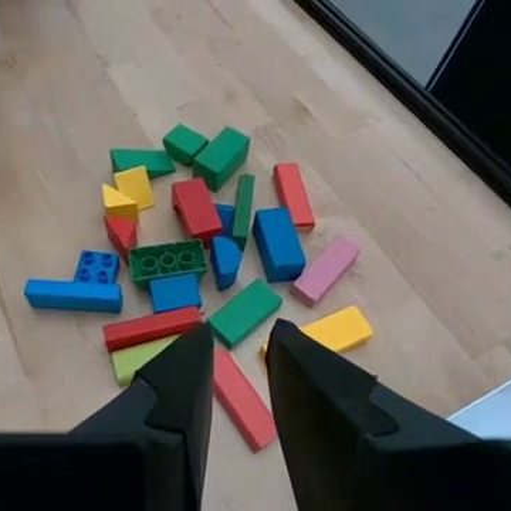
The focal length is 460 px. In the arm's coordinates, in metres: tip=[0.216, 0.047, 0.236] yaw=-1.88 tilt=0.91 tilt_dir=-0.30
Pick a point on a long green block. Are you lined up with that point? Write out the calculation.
Long green block: pixel (128, 158)
Where the gripper would land, going straight down: (220, 468)
Offset right in the image ≈ -0.086 m
Offset up in the image ≈ 0.281 m
Image right, in the arm's axes = (cos(yaw), sin(yaw)) = (cos(-1.88), sin(-1.88)) = (-0.304, -0.953)
Image up, in the arm's axes = (-sin(yaw), cos(yaw)) = (0.953, -0.304)
Move = offset right × image right + offset up × image up = -0.086 × (-0.304, -0.953) + 0.281 × (0.953, -0.304) = (0.294, -0.003) m
Target = tip + move = (0.216, 0.047) + (0.294, -0.003) = (0.510, 0.044) m
Length of the move = √(0.294² + (-0.003)²) = 0.294 m
Lined up (within 0.02 m)? 0.294 ≥ 0.02, so no
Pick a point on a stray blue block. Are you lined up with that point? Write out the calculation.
Stray blue block: pixel (276, 234)
Where the gripper would land, going straight down: (220, 468)
Offset right in the image ≈ 0.052 m
Offset up in the image ≈ 0.185 m
Image right, in the arm's axes = (cos(yaw), sin(yaw)) = (cos(-1.88), sin(-1.88)) = (-0.304, -0.953)
Image up, in the arm's axes = (-sin(yaw), cos(yaw)) = (0.953, -0.304)
Move = offset right × image right + offset up × image up = 0.052 × (-0.304, -0.953) + 0.185 × (0.953, -0.304) = (0.160, -0.106) m
Target = tip + move = (0.216, 0.047) + (0.160, -0.106) = (0.376, -0.059) m
Length of the move = √(0.160² + (-0.106)²) = 0.192 m
Lined up (within 0.02 m)? 0.192 ≥ 0.02, so no
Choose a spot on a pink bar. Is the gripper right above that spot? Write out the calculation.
Pink bar: pixel (322, 271)
Where the gripper would land, going straight down: (220, 468)
Offset right in the image ≈ 0.093 m
Offset up in the image ≈ 0.158 m
Image right, in the arm's axes = (cos(yaw), sin(yaw)) = (cos(-1.88), sin(-1.88)) = (-0.304, -0.953)
Image up, in the arm's axes = (-sin(yaw), cos(yaw)) = (0.953, -0.304)
Move = offset right × image right + offset up × image up = 0.093 × (-0.304, -0.953) + 0.158 × (0.953, -0.304) = (0.122, -0.137) m
Target = tip + move = (0.216, 0.047) + (0.122, -0.137) = (0.338, -0.090) m
Length of the move = √(0.122² + (-0.137)²) = 0.183 m
Lined up (within 0.02 m)? 0.183 ≥ 0.02, so no
